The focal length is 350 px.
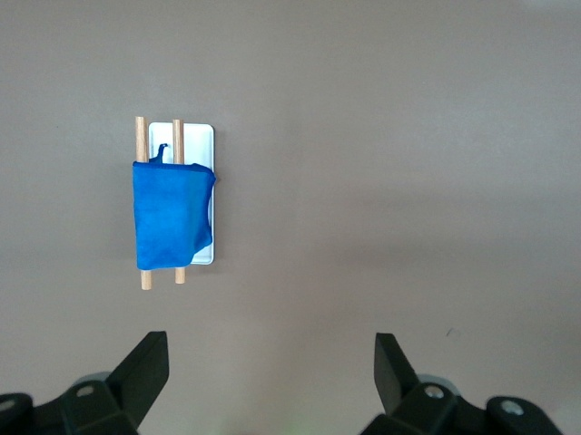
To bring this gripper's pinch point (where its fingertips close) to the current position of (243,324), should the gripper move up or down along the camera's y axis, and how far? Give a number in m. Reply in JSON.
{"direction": "down", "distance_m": 0.129}

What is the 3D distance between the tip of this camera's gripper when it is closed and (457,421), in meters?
0.087

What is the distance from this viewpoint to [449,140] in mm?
602

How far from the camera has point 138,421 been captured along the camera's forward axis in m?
0.136

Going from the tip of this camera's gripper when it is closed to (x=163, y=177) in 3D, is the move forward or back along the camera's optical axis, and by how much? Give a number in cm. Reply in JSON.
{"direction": "forward", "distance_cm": 31.5}

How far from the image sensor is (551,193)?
2.045 feet

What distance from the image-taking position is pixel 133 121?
58.2 centimetres

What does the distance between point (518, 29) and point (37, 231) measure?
34.81 inches

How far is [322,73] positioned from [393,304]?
426 millimetres

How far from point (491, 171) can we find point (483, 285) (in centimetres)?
21.1

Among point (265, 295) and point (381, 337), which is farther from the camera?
point (265, 295)

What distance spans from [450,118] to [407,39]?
14.9cm

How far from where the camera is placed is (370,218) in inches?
24.48

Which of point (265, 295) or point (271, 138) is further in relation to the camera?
point (265, 295)

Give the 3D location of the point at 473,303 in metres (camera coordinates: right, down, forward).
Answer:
(0.338, 0.153, 0.655)

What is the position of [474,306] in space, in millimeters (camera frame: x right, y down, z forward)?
(340, 161, 657)

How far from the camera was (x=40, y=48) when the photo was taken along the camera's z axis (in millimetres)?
558

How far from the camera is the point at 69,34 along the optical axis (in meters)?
0.556

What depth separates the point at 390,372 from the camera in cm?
12.5

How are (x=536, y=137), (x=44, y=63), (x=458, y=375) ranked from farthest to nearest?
(x=458, y=375)
(x=536, y=137)
(x=44, y=63)

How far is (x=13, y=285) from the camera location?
2.048 feet

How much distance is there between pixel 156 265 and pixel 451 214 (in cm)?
49.9

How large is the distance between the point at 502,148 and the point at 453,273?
236mm

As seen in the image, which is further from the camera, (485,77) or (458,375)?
(458,375)

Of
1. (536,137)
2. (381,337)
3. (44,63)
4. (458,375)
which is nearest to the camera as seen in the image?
(381,337)

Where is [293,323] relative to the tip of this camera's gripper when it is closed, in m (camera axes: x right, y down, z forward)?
(0.011, 0.128, 0.488)

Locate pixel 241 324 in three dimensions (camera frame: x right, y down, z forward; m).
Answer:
(-0.095, 0.192, 0.650)
